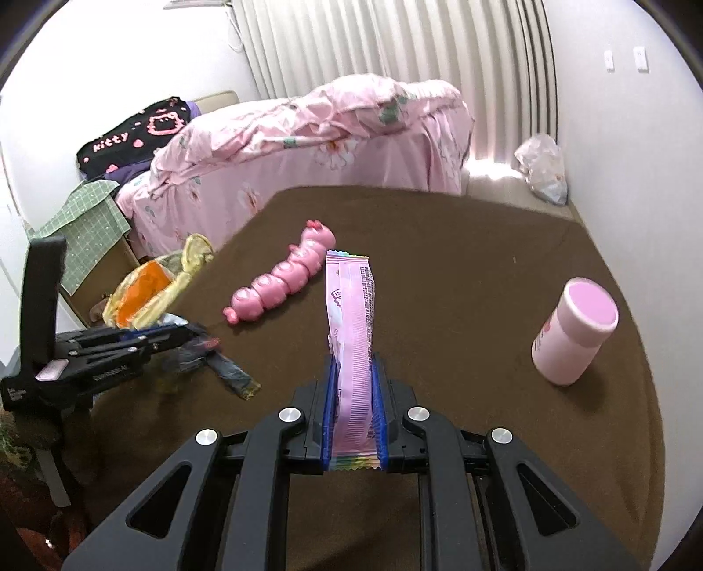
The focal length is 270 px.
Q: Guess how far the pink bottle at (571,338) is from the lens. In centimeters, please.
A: 13.6
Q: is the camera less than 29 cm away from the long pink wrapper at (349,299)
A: Yes.
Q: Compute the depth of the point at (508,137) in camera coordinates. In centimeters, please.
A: 158.8
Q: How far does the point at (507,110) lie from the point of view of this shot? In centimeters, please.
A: 144.5
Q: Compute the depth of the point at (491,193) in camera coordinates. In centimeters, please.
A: 148.1
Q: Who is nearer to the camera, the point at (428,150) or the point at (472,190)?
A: point at (428,150)
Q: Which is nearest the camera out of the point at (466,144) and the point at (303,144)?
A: point at (303,144)
